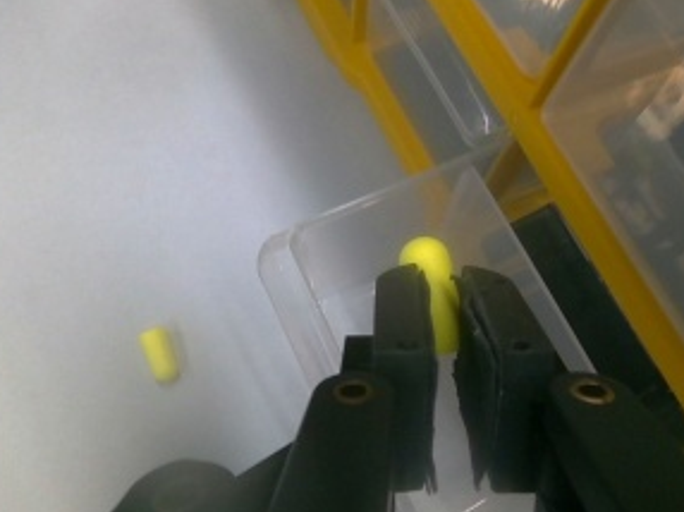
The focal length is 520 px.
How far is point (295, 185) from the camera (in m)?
0.28
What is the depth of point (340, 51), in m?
0.28
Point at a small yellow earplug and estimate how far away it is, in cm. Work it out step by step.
Location: (436, 283)
Edge pixels: (416, 237), (458, 341)
Span in the image = √((458 - 416)² + (341 - 237)²) = 112 px
Real span ≈ 2.1 cm
Distance = focal length × real span / span in the image = 520 × 2.1 / 112 = 9.8 cm
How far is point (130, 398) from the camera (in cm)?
23.7
